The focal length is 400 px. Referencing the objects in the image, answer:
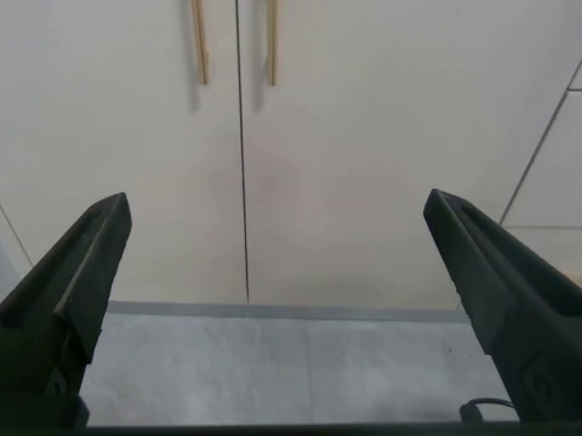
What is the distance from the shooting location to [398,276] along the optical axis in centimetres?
77.5

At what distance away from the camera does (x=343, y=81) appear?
0.509 m

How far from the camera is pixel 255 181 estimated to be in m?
0.599

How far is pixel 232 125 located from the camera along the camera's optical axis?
534 mm

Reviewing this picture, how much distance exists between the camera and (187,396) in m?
0.740

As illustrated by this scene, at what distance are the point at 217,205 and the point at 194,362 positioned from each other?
14.48 inches

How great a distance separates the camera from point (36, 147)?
534 mm

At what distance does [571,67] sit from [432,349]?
0.570 meters

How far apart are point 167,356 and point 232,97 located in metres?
0.558

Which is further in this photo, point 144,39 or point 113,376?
point 113,376

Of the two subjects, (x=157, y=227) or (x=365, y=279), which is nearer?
(x=157, y=227)

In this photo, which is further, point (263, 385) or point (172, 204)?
point (263, 385)

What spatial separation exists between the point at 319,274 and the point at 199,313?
0.301 meters

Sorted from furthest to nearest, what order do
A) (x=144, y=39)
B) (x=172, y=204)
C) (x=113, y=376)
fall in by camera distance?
(x=113, y=376) > (x=172, y=204) > (x=144, y=39)

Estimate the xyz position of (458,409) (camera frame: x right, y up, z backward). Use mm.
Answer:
(313, -362, -770)

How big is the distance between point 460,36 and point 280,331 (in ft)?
2.073

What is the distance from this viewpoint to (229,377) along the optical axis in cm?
77.6

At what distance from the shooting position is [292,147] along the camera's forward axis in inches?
22.28

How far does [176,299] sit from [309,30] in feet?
1.799

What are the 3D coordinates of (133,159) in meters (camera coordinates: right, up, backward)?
(-0.229, 0.086, -0.558)

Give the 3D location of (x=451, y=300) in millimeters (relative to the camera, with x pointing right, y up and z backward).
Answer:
(322, -169, -836)

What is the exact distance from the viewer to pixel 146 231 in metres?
0.650

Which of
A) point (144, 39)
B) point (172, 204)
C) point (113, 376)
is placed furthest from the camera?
point (113, 376)
